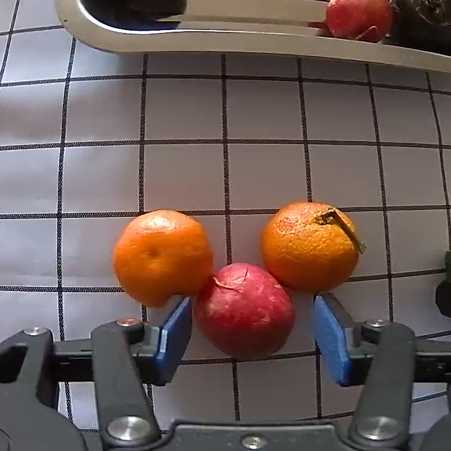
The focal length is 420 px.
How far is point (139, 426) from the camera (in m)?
0.061
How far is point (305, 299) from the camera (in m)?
0.203
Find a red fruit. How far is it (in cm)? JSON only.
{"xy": [245, 310], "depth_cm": 16.4}
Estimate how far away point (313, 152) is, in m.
0.216
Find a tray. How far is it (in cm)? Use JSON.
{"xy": [281, 46], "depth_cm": 18.5}
